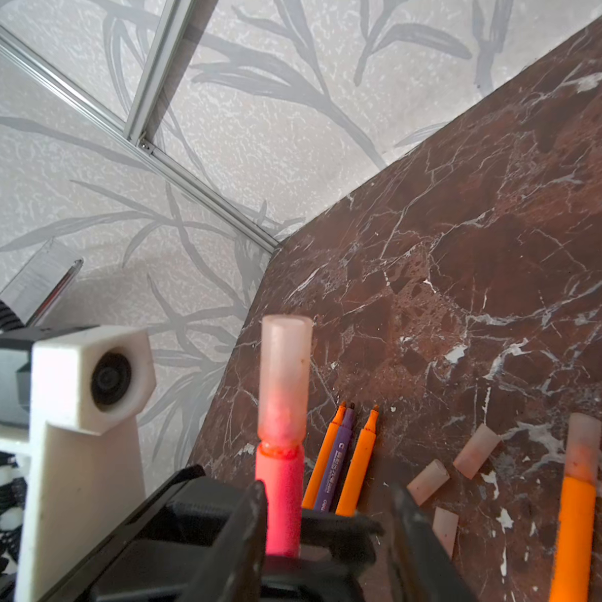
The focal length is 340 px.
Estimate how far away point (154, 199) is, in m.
0.783
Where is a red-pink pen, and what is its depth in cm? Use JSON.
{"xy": [285, 347], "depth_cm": 10.2}
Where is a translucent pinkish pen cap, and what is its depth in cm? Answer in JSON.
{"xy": [582, 425], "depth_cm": 20.6}
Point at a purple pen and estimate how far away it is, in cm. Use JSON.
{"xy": [339, 453], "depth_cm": 34.4}
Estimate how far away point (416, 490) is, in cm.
26.1
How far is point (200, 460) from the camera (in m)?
0.610
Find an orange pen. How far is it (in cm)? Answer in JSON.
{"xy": [366, 440], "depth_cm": 32.4}
